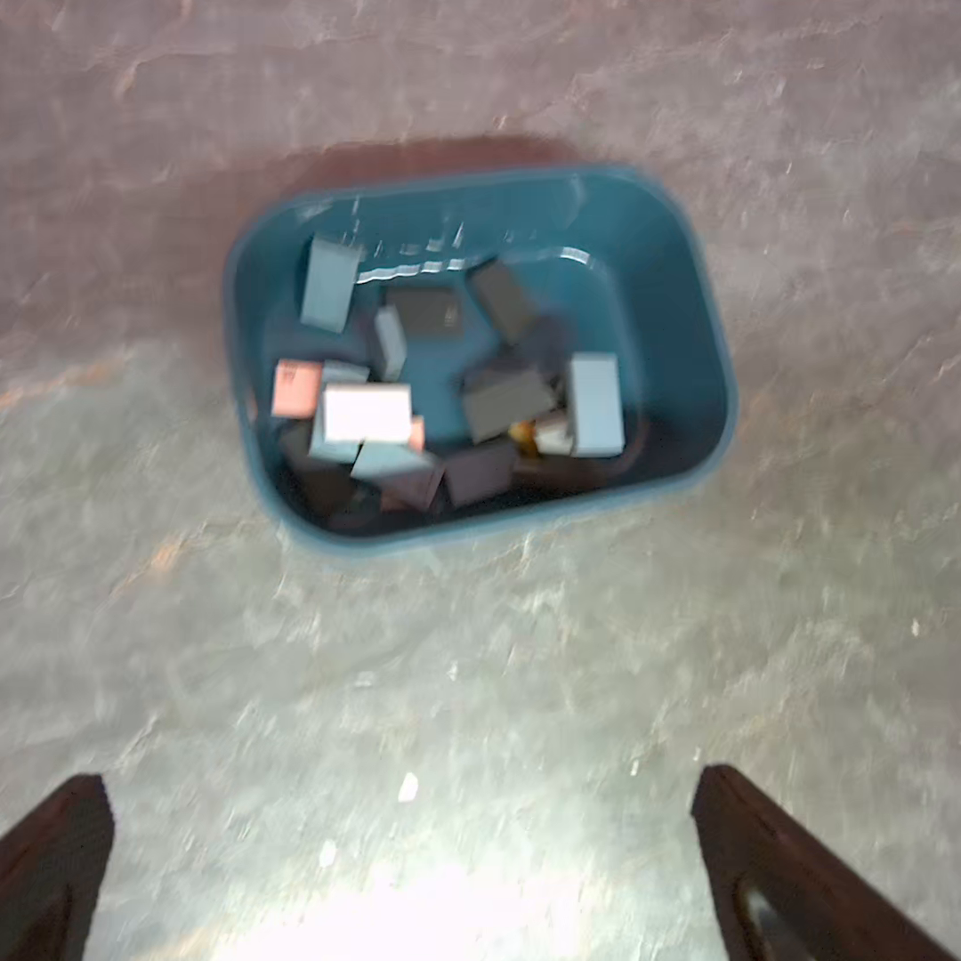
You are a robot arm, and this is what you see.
In the wrist camera image, what side-to-side and up-down translation aligns the tool tip with the eraser seen at (333,262)? Report lengths in meters.
0.035 to the left and 0.034 up
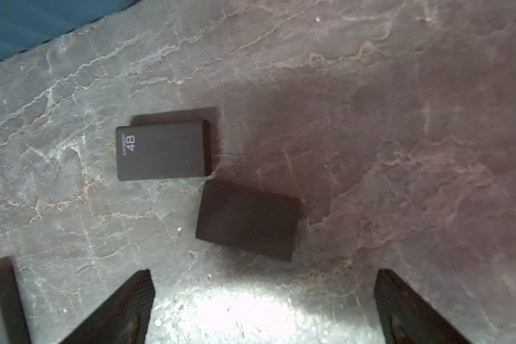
In the wrist camera image, what side-to-side and up-down translation aligns the tool tip with the dark eraser seen at (167,149)? Report lengths in meters.
0.046 to the left and 0.034 up
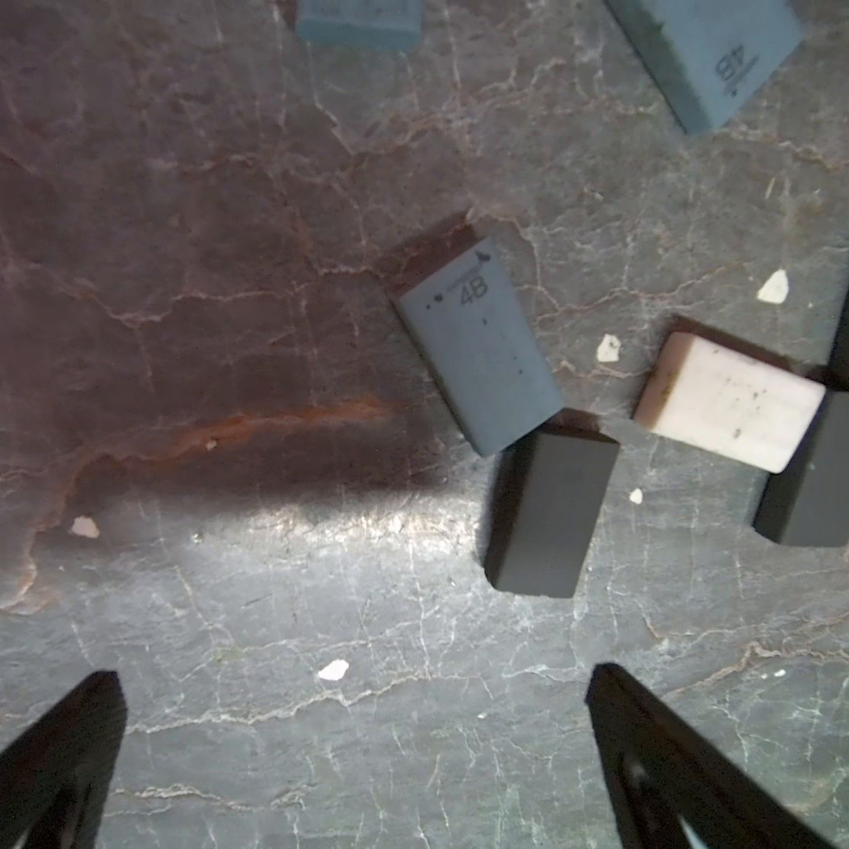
In the wrist camera image, what side-to-side and up-down translation aligns the tool tip with the dark eraser seen at (815,493)? Report lengths in meters.
0.133 to the right and 0.009 up
